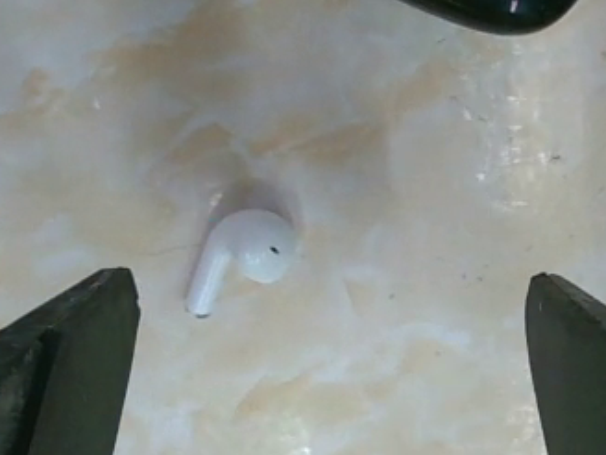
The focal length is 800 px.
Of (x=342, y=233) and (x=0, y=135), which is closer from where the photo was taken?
(x=0, y=135)

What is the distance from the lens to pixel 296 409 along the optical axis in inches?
8.22

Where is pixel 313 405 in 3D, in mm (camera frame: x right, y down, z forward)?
(3, 46, 209)

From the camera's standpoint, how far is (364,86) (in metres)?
0.173

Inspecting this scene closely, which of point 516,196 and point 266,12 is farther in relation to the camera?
point 516,196

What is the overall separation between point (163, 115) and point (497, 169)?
78 millimetres

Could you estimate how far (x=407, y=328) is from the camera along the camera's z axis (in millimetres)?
203

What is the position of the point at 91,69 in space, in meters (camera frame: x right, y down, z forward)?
(-0.043, -0.032, 0.163)

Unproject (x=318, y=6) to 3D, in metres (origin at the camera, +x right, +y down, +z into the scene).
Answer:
(0.003, -0.046, 0.164)

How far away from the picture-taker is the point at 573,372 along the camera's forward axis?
0.120 meters

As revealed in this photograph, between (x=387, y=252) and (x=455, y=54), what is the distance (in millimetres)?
50

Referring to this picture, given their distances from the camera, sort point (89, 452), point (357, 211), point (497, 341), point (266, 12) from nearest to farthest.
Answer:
point (89, 452) → point (266, 12) → point (357, 211) → point (497, 341)

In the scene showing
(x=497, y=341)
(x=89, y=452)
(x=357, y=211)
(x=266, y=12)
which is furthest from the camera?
(x=497, y=341)

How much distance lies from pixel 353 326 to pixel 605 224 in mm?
68

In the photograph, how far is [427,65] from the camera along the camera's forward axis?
0.173 m

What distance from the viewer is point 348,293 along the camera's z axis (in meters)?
0.195

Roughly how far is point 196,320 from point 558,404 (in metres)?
0.093

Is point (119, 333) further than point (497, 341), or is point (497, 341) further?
point (497, 341)

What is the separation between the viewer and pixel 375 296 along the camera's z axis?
19.7 centimetres

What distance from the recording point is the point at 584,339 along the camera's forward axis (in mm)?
115

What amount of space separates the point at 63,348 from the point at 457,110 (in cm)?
10.5

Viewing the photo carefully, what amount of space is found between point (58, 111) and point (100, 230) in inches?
1.12

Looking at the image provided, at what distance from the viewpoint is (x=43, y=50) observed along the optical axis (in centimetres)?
16.0
